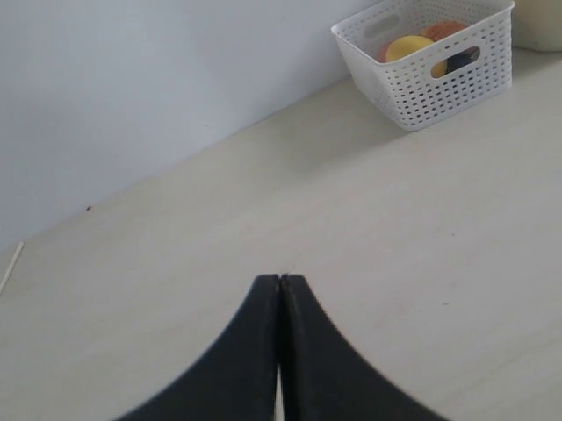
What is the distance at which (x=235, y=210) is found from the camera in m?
0.508

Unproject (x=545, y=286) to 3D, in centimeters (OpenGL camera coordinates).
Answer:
(17.1, -6.1, -28.1)

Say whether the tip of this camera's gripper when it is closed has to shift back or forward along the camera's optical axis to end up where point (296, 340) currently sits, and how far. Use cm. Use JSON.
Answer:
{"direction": "back", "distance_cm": 3.7}

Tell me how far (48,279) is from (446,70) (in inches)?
21.31

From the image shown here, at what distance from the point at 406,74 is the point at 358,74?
139 mm

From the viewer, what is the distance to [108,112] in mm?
624

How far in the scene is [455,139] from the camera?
44.3 centimetres

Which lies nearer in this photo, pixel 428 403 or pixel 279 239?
pixel 428 403

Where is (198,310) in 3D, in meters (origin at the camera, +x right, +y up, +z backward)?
(-0.074, -0.110, -0.399)

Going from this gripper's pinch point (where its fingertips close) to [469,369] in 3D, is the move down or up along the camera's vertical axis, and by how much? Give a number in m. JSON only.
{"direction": "down", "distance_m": 0.075}

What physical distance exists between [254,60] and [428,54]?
281mm

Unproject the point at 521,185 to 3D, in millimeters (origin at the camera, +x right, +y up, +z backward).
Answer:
(198, 5, -357)

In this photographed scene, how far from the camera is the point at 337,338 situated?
0.084m

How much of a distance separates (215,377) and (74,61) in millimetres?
609

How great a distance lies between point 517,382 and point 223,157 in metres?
0.472

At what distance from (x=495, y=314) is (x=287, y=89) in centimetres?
47.3

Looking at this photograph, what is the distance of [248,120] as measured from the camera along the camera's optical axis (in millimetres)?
681

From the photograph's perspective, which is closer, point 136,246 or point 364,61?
point 364,61

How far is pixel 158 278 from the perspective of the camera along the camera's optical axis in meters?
0.465

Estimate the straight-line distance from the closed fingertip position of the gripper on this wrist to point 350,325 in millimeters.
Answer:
216

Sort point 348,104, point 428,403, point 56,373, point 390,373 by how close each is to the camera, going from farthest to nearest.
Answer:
point 348,104
point 56,373
point 390,373
point 428,403

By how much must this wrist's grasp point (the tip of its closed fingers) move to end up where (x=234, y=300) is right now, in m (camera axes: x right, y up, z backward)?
(-0.042, -0.067, -0.271)

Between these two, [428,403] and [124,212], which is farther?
[124,212]

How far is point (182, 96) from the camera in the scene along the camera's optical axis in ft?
2.092

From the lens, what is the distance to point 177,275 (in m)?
0.455

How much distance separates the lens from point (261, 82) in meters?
0.654

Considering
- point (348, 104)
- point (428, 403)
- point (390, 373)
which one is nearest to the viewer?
point (428, 403)
